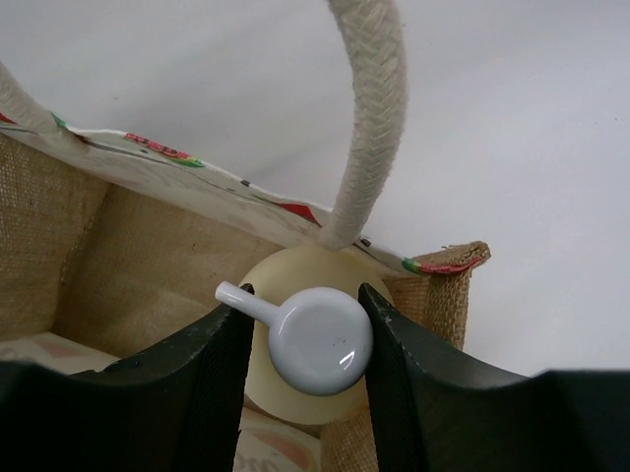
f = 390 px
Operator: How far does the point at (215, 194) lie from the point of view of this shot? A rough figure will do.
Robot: 19 centimetres
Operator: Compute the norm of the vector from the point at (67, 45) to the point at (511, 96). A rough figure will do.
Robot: 36 centimetres
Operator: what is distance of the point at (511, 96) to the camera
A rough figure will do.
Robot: 31 centimetres
